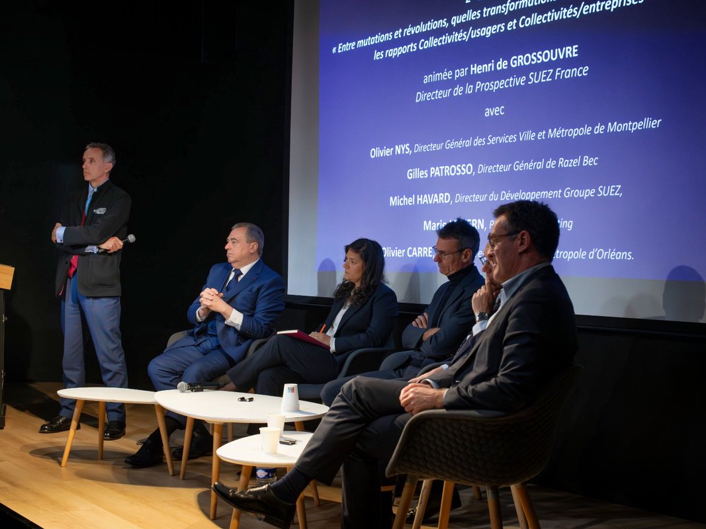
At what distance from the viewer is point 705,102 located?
3570mm

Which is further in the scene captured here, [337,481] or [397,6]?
[397,6]

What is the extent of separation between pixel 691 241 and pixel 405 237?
179 centimetres

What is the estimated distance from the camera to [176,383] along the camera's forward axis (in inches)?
182

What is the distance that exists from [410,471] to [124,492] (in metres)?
1.67

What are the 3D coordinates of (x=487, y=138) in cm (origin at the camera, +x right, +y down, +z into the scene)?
(74, -69, 447)

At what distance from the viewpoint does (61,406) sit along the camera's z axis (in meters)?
5.47

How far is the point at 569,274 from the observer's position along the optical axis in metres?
4.08

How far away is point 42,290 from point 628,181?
16.5ft

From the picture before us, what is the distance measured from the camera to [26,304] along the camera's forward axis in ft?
22.6

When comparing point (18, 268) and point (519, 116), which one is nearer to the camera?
point (519, 116)

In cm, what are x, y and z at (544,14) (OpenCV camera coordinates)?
(99, -130, 423)

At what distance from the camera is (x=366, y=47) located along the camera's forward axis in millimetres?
5257

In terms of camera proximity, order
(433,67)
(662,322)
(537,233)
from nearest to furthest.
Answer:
(537,233)
(662,322)
(433,67)

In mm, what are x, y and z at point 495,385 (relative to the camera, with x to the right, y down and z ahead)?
(430, 365, 2467)

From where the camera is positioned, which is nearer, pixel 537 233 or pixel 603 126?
pixel 537 233

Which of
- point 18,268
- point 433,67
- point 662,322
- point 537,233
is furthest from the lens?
point 18,268

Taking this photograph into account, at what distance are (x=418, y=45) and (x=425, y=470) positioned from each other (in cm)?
308

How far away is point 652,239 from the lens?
373 cm

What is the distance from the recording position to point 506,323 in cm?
255

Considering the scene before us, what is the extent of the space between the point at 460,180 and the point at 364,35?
132cm

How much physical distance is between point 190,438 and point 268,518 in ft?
4.32

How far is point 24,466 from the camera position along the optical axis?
4.06 meters
